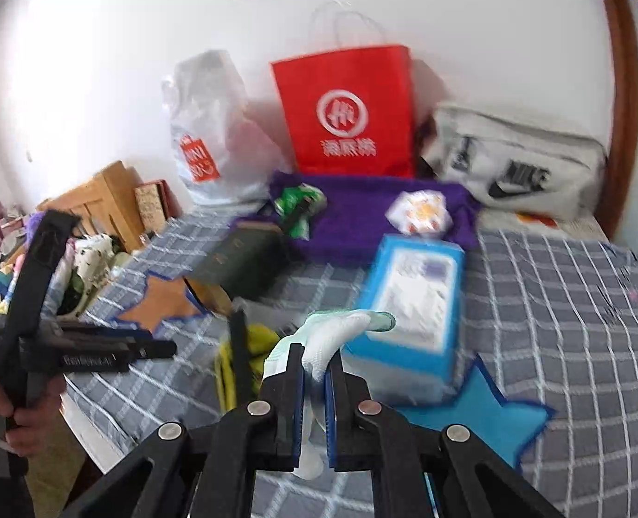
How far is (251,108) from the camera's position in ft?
1.99

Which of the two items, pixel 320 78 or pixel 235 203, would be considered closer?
pixel 320 78

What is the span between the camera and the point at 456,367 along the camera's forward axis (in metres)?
0.24

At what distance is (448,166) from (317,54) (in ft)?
0.96

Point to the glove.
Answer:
(331, 335)

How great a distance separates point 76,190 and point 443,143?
4.564ft

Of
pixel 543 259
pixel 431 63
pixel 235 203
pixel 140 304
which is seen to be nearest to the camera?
pixel 543 259

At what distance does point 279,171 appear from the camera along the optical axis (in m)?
0.52

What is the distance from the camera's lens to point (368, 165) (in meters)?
0.50

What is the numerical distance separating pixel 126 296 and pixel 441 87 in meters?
0.70

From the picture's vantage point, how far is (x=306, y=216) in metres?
0.46

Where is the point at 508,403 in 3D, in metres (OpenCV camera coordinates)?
(0.171, 0.125, 0.189)

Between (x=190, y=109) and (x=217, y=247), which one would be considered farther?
(x=190, y=109)

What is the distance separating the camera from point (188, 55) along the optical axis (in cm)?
54.3

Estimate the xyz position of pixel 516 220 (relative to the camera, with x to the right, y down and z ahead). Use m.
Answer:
(0.336, -0.072, 0.400)

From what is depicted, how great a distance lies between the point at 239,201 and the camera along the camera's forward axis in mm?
569

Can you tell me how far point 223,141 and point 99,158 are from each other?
0.88m

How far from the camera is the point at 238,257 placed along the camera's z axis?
13.00 inches
